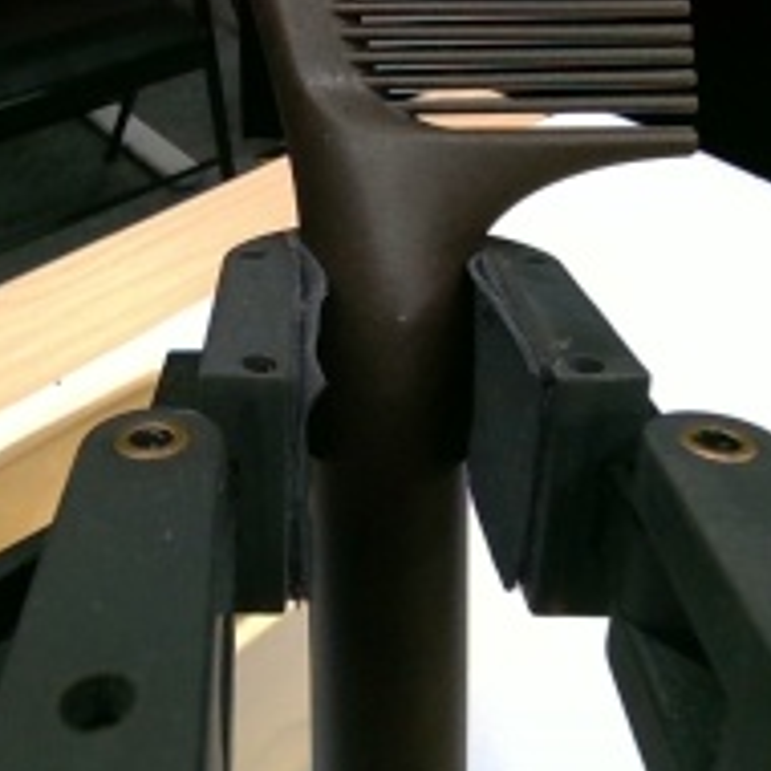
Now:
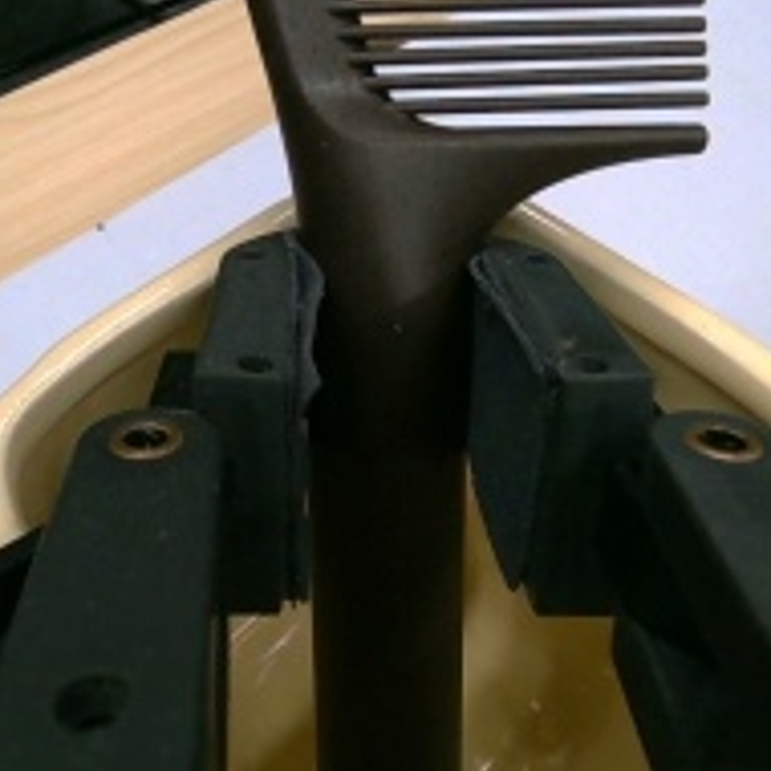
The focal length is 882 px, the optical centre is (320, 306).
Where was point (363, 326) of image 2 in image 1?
moved
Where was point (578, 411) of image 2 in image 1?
on the gripper
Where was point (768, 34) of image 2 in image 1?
[580, 235]
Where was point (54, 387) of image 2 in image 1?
out of view
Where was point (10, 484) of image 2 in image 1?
out of view
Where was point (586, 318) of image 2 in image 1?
on the gripper
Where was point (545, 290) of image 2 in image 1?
on the gripper
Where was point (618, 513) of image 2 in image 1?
on the gripper
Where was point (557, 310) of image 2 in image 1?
on the gripper
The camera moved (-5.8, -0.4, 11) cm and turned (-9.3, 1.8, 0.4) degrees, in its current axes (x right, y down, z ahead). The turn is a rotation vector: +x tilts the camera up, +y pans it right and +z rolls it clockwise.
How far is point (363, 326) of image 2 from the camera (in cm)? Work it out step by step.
In image 1: it moved, so can't triangulate
Depth by eye ≈ 10.1 cm
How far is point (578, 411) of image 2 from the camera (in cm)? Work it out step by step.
In image 1: it moves with the camera, so can't triangulate
Depth by eye ≈ 7.8 cm
